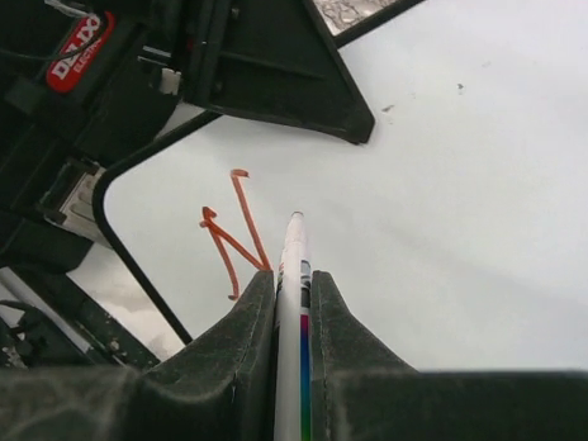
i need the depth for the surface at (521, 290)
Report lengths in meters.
0.258 meters
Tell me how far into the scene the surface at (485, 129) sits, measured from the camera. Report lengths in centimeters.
23.3 centimeters
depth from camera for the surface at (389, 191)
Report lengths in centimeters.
24.5 centimeters
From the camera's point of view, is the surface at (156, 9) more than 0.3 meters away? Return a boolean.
false
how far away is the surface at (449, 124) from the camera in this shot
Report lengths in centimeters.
23.3 centimeters
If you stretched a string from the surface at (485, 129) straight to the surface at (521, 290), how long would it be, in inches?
3.5 inches
